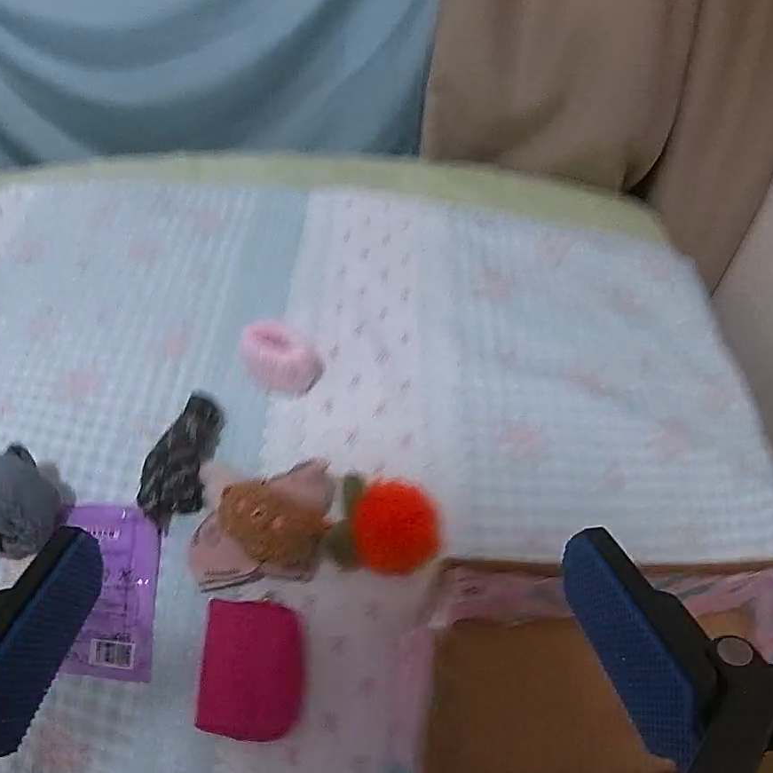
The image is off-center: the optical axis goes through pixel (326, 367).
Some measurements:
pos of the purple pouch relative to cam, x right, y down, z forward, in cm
-17.2, 21.5, 37.1
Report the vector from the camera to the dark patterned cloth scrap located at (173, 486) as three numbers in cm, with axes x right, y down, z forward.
-13.4, 9.8, 44.6
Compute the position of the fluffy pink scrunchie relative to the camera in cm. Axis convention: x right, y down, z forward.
-5.0, -1.5, 49.8
